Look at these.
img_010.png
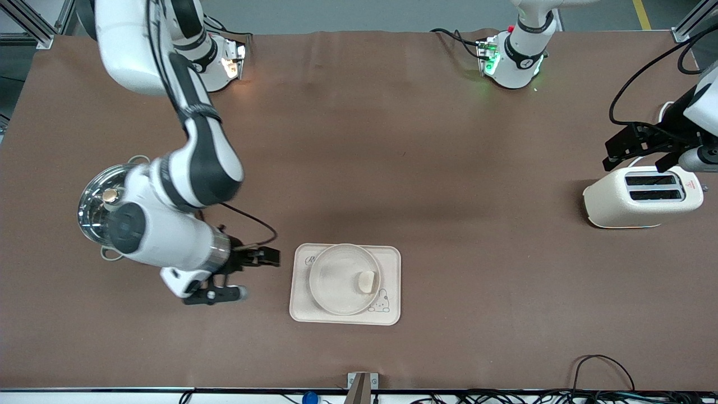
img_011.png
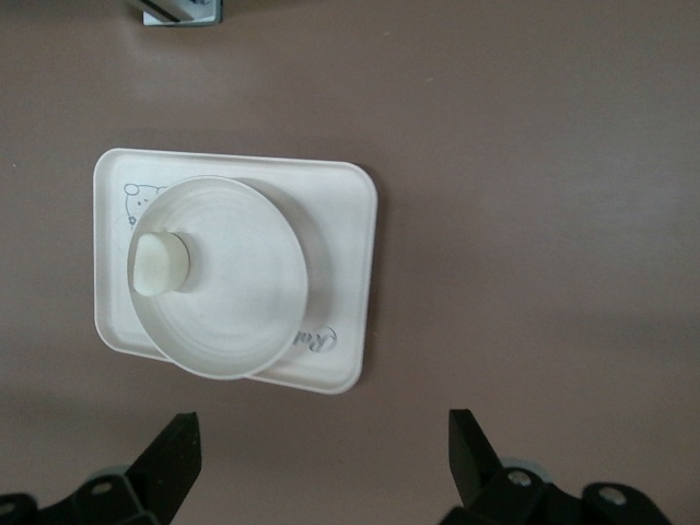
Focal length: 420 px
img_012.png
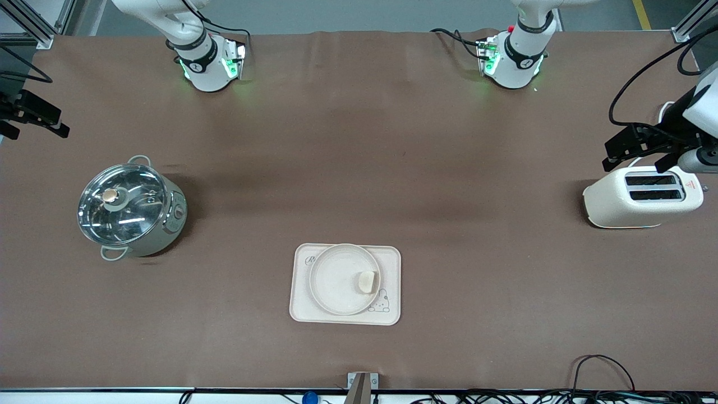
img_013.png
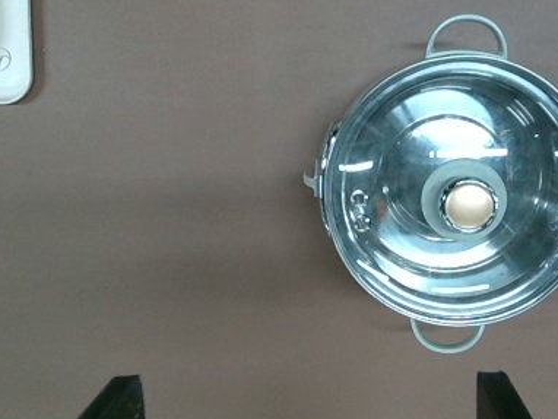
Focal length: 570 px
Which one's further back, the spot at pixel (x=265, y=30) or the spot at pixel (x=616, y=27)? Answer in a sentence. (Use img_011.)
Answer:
That's the spot at pixel (x=265, y=30).
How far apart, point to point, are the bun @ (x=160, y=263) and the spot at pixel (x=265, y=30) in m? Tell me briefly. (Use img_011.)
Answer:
Estimated: 0.247 metres.
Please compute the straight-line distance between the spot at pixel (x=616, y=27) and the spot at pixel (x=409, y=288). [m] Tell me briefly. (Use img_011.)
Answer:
Estimated: 0.262 metres.
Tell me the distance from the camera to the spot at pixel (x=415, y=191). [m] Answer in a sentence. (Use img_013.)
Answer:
I'd estimate 0.564 metres.
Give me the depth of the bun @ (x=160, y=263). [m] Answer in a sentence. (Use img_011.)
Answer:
The depth is 0.427 metres.
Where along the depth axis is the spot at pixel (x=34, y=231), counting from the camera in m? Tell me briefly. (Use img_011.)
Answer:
Approximately 0.493 metres.
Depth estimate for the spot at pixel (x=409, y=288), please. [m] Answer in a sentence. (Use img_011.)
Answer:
That's 0.390 metres.
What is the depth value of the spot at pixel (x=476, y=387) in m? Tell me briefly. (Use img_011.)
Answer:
Approximately 0.387 metres.
